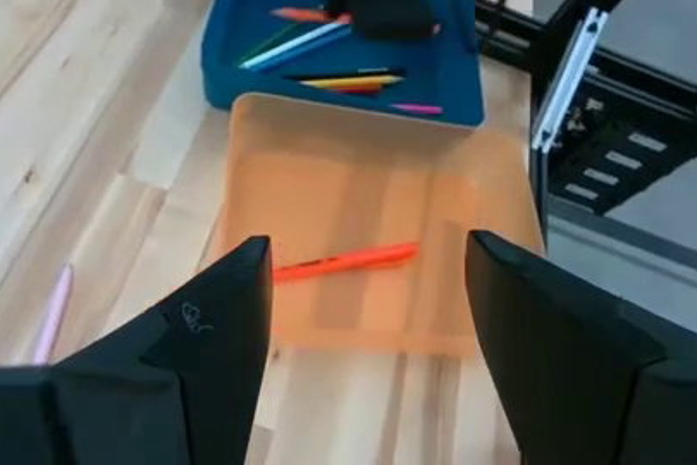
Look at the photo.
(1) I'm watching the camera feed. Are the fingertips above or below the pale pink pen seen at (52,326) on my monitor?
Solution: above
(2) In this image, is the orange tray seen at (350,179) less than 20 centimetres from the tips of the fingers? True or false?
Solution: false
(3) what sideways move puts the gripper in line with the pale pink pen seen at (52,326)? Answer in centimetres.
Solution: 18.9 centimetres left
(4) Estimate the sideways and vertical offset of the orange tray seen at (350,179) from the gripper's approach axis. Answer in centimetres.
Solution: 2.0 centimetres right, then 13.4 centimetres down
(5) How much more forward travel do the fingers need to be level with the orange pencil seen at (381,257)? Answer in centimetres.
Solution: 31.2 centimetres
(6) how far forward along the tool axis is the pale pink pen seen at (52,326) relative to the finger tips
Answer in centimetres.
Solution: 21.8 centimetres
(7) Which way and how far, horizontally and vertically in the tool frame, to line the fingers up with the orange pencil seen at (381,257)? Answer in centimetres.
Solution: 4.4 centimetres right, then 17.9 centimetres down
